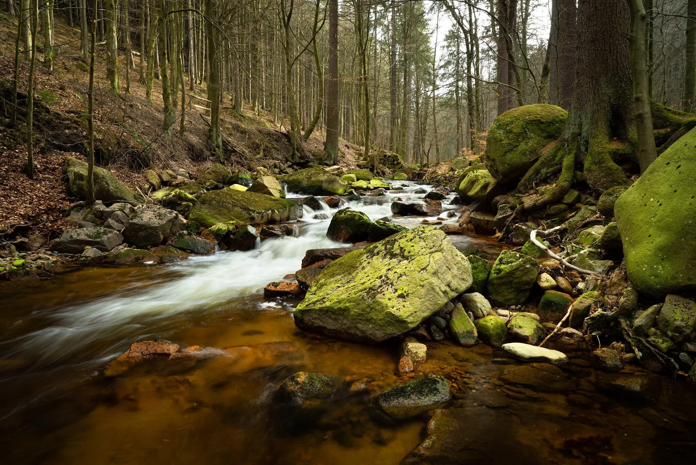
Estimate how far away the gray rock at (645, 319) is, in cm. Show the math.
Endpoints: (659, 303), (637, 334)
True size ≈ 32.8 cm
Apparent size = √((659 - 637)² + (334 - 303)²) = 38 px
Focal length ≈ 340 px
Distance from the camera = focal length × true size / apparent size = 340 × 32.8 / 38 = 293.5 cm
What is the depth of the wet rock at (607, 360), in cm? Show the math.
Endpoints: (591, 353), (622, 364)
True size ≈ 29.6 cm
Apparent size = √((622 - 591)² + (364 - 353)²) = 33 px
Distance from the camera = focal length × true size / apparent size = 340 × 29.6 / 33 = 305.0 cm
